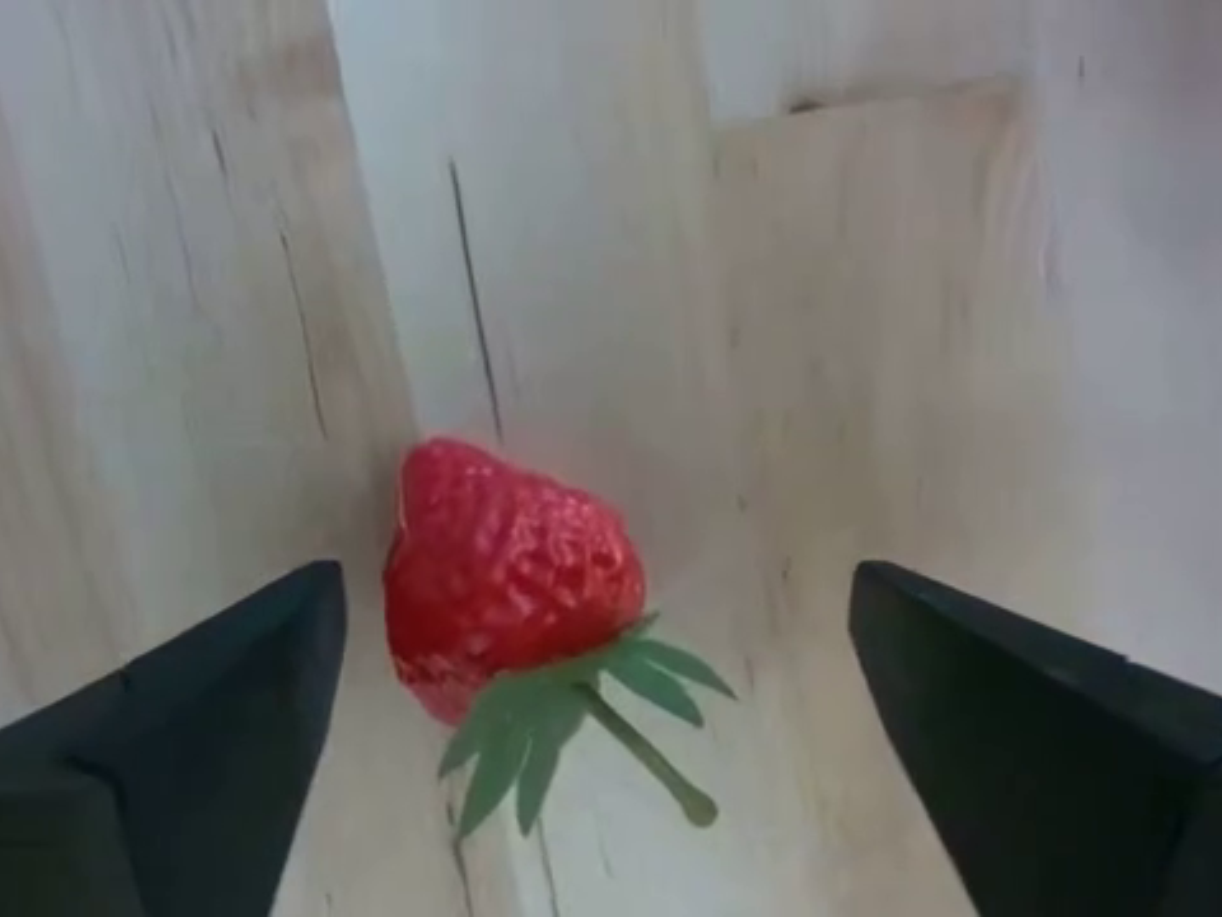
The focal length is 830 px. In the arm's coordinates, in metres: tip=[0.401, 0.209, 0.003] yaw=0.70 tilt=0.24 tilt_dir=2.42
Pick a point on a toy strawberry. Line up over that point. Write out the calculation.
Toy strawberry: at (515, 571)
Spot straight below the gripper: (622, 595)
Gap right in the image ≈ -0.013 m
Gap up in the image ≈ 0.010 m
Image right, in the arm's axes = (cos(yaw), sin(yaw)) = (cos(0.70), sin(0.70)) = (0.765, 0.644)
Image up, in the arm's axes = (-sin(yaw), cos(yaw)) = (-0.644, 0.765)
Move = gap right × image right + gap up × image up = -0.013 × (0.765, 0.644) + 0.010 × (-0.644, 0.765) = (-0.016, -0.001) m
Goal = tip + move = (0.401, 0.209) + (-0.016, -0.001) = (0.385, 0.208) m
Length of the move = √((-0.016)² + (-0.001)²) = 0.016 m
Lined up already (within 0.02 m)? 0.016 < 0.02, so yes
